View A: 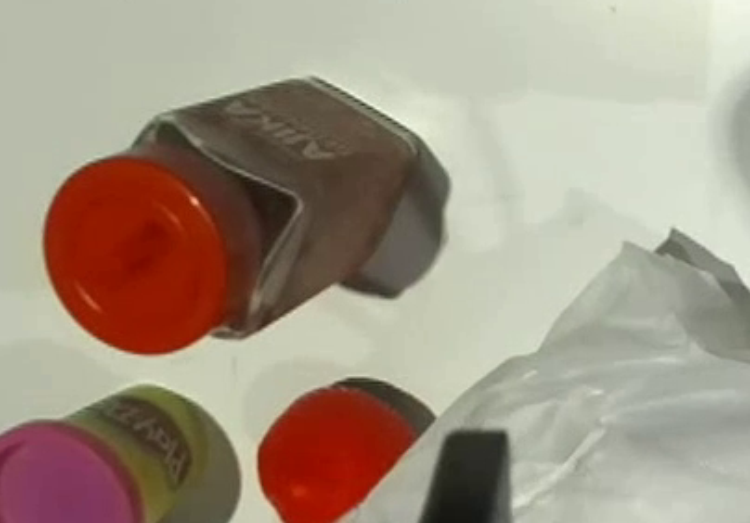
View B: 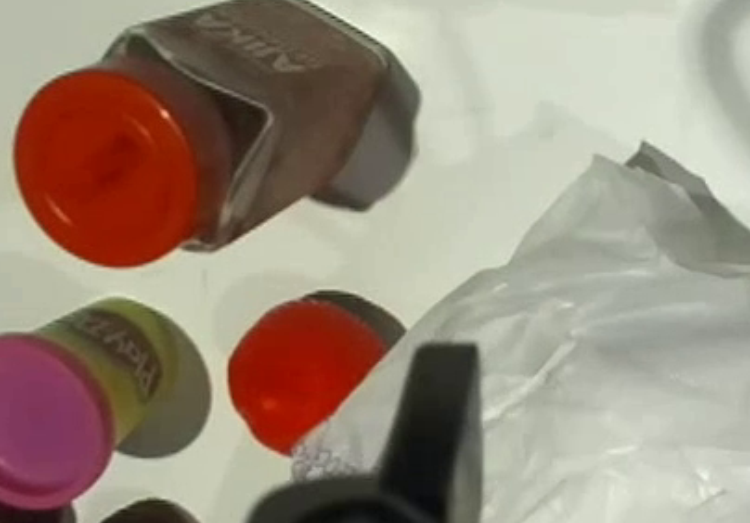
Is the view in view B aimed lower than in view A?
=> yes
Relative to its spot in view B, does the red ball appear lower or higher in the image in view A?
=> lower
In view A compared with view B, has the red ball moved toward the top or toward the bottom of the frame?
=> toward the bottom
